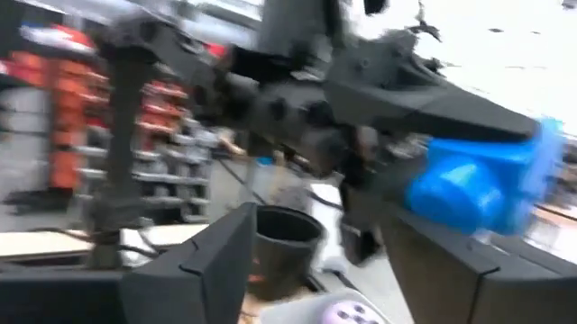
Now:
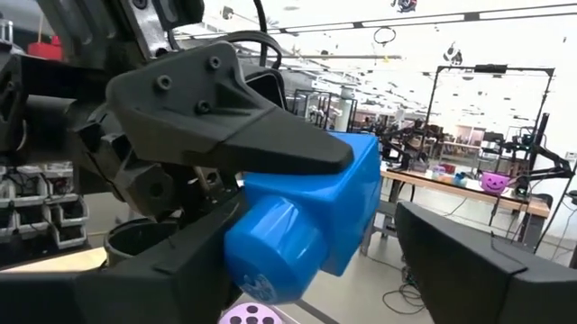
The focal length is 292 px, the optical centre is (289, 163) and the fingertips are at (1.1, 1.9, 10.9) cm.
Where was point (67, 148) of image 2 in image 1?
[247, 118]
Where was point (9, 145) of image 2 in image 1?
[213, 110]
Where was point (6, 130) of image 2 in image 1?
[215, 99]
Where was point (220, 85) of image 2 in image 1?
[401, 67]
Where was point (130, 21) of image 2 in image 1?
[339, 13]
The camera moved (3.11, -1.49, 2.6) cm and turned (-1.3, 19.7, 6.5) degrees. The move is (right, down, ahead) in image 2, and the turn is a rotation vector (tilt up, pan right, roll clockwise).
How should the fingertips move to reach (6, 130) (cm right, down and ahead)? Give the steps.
Match in image 1: (215, 99)
Lens distortion: small
Without the rotation = (215, 99) rotated by (1.3, -19.7, -6.5) degrees = (83, 97)
Disparity in x = 83 - 6 = 77 px
Pixels from centre = 83 - 289 = -206 px
Depth = (focal length * move right - pixels from centre * move ahead) / disparity = (292 * 3.11 - (-206) * 2.6) / 77 = (908.12 - (-535.6)) / 77 = 1443.72 / 77 = 18.7 cm
Right of the camera ~ -18.4 cm
Down from the camera ~ -2.1 cm
Offset = (right, down, depth) - fingertips = (-18.4, -2.1, 18.7) - (1.1, 1.9, 10.9) = (-19.5, -4.0, 7.8) cm
Between the fingers? no
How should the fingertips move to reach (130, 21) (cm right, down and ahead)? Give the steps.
Match in image 1: (339, 13)
Lens distortion: small
Without the rotation = (339, 13) rotated by (1.3, -19.7, -6.5) degrees = (220, 4)
Disparity in x = 220 - 130 = 90 px
Pixels from centre = 220 - 289 = -69 px
Depth = (focal length * move right - pixels from centre * move ahead) / disparity = (292 * 3.11 - (-69) * 2.6) / 90 = (908.12 - (-179.4)) / 90 = 1087.52 / 90 = 12.1 cm
Right of the camera ~ -6.7 cm
Down from the camera ~ -6.0 cm
Offset = (right, down, depth) - fingertips = (-6.7, -6.0, 12.1) - (1.1, 1.9, 10.9) = (-7.8, -7.9, 1.2) cm
Between the fingers? no
